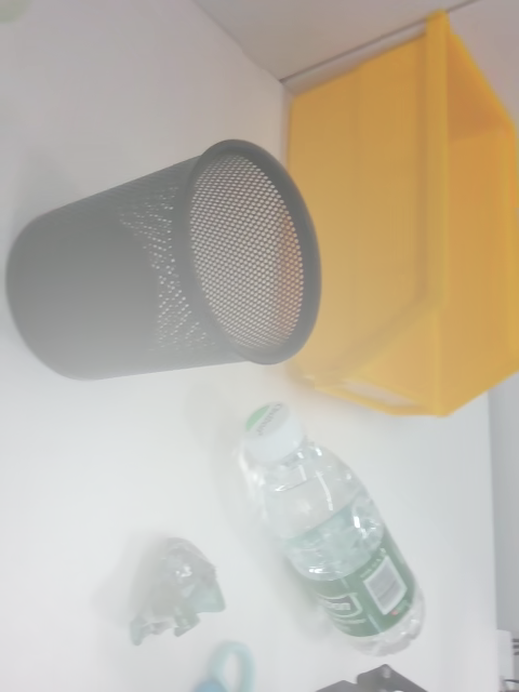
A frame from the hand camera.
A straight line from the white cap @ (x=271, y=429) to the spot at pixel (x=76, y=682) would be 14.1 centimetres long.
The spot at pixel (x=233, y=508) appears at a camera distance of 36.3 centimetres.
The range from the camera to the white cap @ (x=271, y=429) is 33.8 centimetres.
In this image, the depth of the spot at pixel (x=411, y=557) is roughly 52.5 centimetres.
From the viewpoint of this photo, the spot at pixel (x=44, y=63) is 30.0 centimetres away.
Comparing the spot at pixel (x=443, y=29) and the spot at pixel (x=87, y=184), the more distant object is the spot at pixel (x=443, y=29).
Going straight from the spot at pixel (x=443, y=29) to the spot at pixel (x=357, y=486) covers 26.3 centimetres.
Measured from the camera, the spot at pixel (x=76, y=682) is 27.3 centimetres away.
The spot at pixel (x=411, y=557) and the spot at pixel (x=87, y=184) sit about 38.3 centimetres from each other.
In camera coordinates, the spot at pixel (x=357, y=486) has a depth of 36.6 centimetres.
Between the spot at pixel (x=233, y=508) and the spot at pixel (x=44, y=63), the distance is 24.1 centimetres.
